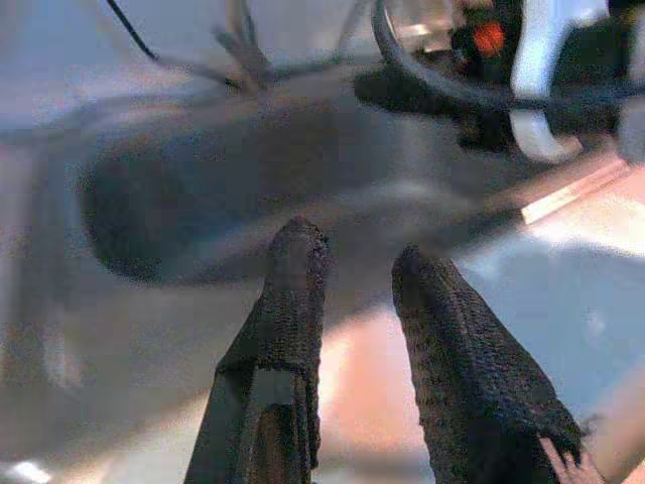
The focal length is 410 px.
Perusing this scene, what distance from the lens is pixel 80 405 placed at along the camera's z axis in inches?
5.18

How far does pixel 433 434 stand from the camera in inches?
2.87

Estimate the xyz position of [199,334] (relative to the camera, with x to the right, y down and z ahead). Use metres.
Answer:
(-0.048, 0.034, 0.153)

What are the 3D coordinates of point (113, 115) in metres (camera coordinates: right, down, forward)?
(-0.257, -0.156, 0.485)

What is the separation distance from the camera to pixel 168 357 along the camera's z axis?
14.5 cm

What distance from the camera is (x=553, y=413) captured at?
5.7 cm

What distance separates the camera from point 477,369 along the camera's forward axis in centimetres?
6.1

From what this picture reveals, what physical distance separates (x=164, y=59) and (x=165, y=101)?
48mm

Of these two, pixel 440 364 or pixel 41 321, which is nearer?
pixel 440 364

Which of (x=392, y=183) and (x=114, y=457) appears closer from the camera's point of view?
(x=114, y=457)

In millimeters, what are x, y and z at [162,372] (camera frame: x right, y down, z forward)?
(-57, 44, 140)

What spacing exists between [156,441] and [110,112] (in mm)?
473

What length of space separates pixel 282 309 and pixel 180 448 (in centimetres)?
7.4

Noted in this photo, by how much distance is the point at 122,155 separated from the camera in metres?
0.403

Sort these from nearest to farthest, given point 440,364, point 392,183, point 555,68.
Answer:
point 440,364, point 555,68, point 392,183

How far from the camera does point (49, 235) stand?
0.819 feet

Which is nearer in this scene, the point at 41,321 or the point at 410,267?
the point at 410,267

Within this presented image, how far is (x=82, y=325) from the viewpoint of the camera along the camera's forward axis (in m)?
0.167

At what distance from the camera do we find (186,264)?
468mm

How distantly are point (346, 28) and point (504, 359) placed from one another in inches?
25.50

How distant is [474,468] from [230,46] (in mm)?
487

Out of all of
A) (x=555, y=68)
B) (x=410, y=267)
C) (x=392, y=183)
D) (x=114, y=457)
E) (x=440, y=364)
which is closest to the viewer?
(x=440, y=364)
